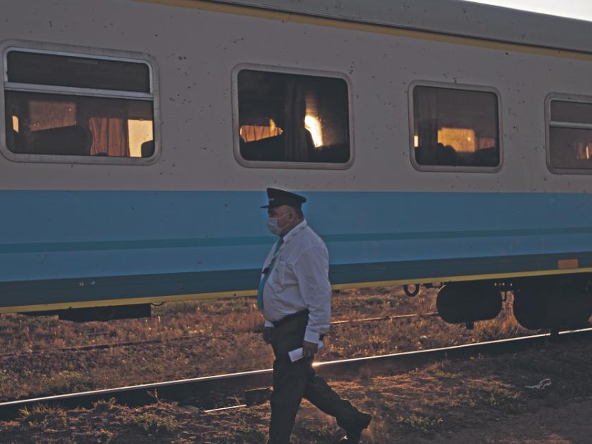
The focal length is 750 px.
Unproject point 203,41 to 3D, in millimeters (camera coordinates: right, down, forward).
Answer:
(-729, -1431, 5999)

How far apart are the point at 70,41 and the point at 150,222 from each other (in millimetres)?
1442

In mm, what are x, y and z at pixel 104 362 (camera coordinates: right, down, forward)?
(-2117, 1555, 8381)

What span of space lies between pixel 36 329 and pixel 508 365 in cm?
690

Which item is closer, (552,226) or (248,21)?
(248,21)

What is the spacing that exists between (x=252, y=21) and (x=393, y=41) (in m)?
1.38

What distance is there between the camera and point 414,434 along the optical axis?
5.64m

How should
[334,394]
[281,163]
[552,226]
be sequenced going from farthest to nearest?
[552,226]
[281,163]
[334,394]

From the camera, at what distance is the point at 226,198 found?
607 cm

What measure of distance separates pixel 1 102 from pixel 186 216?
1.56 metres

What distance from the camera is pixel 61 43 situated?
5.49m

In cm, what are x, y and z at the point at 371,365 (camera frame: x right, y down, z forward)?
(76, 144, 754)

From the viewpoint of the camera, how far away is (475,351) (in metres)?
8.21

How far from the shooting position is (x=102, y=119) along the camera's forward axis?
18.4ft

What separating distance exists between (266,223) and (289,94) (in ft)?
5.09

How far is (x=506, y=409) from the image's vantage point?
246 inches

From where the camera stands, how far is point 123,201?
5.68 m

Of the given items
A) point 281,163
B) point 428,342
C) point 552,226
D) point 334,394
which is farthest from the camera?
point 428,342

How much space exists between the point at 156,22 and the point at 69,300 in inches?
87.0

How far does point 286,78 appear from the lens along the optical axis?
6330 mm

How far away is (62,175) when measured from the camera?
550cm

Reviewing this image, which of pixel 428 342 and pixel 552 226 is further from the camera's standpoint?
pixel 428 342

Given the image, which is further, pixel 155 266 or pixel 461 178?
pixel 461 178
